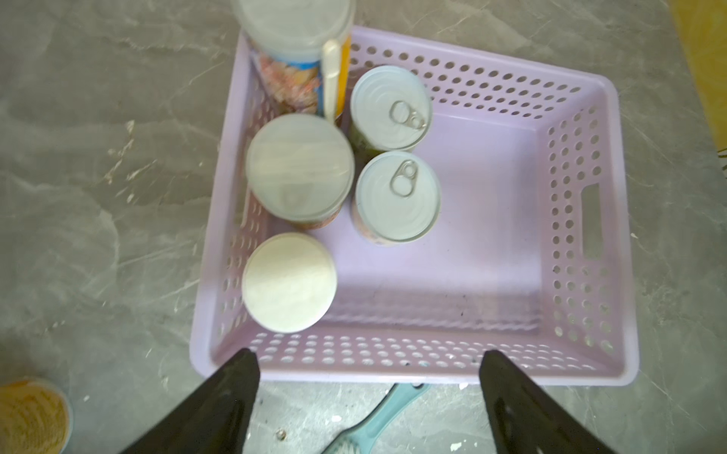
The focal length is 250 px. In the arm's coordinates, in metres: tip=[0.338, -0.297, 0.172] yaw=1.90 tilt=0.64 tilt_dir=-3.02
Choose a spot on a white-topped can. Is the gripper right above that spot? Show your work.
White-topped can: at (397, 199)
Where the gripper would land: (340, 299)
Error right in the picture: about 0.045 m
Error up in the picture: about 0.084 m
Picture right, in the arm's axes = (cos(yaw), sin(yaw)) = (cos(1.90), sin(1.90)) = (-0.323, 0.946)
Picture up, in the arm's axes = (-sin(yaw), cos(yaw)) = (-0.946, -0.323)
Move = error right * picture right + error up * picture up = 0.045 * (-0.323, 0.946) + 0.084 * (-0.946, -0.323) = (-0.094, 0.015) m
Target = tip + move = (0.338, -0.297) + (-0.094, 0.015) = (0.244, -0.282) m
Length of the move = sqrt((-0.094)^2 + 0.015^2) = 0.095 m
Lined up (within 0.02 m)? 0.095 >= 0.02, so no
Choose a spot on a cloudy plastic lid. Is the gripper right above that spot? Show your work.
Cloudy plastic lid: at (299, 161)
Where the gripper would land: (340, 299)
Error right in the picture: about -0.035 m
Error up in the picture: about 0.101 m
Picture right, in the arm's axes = (cos(yaw), sin(yaw)) = (cos(1.90), sin(1.90)) = (-0.323, 0.946)
Picture up, in the arm's axes = (-sin(yaw), cos(yaw)) = (-0.946, -0.323)
Move = error right * picture right + error up * picture up = -0.035 * (-0.323, 0.946) + 0.101 * (-0.946, -0.323) = (-0.084, -0.066) m
Target = tip + move = (0.338, -0.297) + (-0.084, -0.066) = (0.254, -0.363) m
Length of the move = sqrt((-0.084)^2 + (-0.066)^2) = 0.107 m
Lined up (within 0.02 m)? 0.107 >= 0.02, so no
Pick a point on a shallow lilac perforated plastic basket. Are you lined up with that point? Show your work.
Shallow lilac perforated plastic basket: at (513, 279)
Where the gripper would land: (340, 299)
Error right in the picture: about 0.196 m
Error up in the picture: about 0.016 m
Picture right, in the arm's axes = (cos(yaw), sin(yaw)) = (cos(1.90), sin(1.90)) = (-0.323, 0.946)
Picture up, in the arm's axes = (-sin(yaw), cos(yaw)) = (-0.946, -0.323)
Move = error right * picture right + error up * picture up = 0.196 * (-0.323, 0.946) + 0.016 * (-0.946, -0.323) = (-0.078, 0.180) m
Target = tip + move = (0.338, -0.297) + (-0.078, 0.180) = (0.260, -0.117) m
Length of the move = sqrt((-0.078)^2 + 0.180^2) = 0.196 m
Lined up (within 0.02 m)? 0.196 >= 0.02, so no
